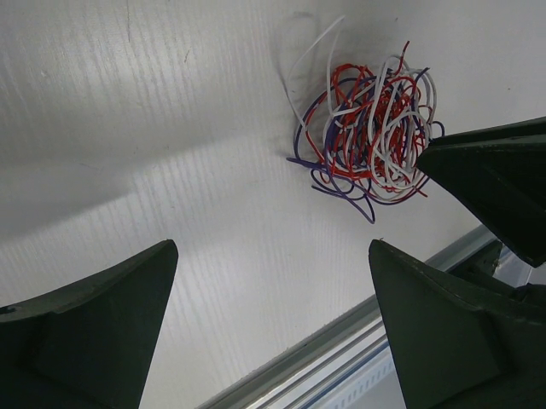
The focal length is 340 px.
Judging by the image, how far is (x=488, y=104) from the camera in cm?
34.9

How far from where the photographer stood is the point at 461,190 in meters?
0.185

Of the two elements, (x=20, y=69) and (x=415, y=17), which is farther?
(x=415, y=17)

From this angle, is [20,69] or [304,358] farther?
[304,358]

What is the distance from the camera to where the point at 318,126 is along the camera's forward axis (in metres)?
0.230

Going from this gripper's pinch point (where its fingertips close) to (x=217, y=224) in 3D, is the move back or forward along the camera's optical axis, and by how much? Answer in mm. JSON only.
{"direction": "forward", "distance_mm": 64}

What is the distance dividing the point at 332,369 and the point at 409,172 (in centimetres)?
24.5

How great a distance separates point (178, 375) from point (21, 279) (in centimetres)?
13.0

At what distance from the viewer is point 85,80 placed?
0.146m

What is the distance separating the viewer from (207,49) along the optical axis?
0.560 feet

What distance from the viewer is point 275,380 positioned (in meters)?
0.312

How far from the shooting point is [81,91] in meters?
0.147

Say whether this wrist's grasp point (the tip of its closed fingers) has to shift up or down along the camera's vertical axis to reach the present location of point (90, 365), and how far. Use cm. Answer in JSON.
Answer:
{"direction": "down", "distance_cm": 2.1}

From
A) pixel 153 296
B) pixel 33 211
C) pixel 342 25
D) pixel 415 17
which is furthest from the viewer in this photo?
pixel 415 17

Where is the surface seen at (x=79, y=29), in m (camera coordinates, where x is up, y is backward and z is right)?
(0.076, -0.139, -0.082)

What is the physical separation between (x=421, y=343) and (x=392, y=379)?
447 mm

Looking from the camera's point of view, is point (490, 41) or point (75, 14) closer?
point (75, 14)

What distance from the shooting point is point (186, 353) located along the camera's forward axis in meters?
0.238

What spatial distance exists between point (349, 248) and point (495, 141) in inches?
5.96

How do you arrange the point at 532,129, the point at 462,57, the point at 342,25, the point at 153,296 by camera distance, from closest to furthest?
1. the point at 153,296
2. the point at 532,129
3. the point at 342,25
4. the point at 462,57

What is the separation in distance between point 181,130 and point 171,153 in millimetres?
13

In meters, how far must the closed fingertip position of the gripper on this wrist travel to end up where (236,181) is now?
0.073

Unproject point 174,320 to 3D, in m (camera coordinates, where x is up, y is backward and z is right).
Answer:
(-0.074, -0.222, -0.067)

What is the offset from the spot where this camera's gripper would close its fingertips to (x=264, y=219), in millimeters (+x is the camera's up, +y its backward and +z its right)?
(10, -84, -6)

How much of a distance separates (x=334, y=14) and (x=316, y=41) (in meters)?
0.020

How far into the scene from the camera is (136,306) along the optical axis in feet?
0.355

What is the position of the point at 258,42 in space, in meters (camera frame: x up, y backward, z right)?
(0.093, -0.185, -0.010)
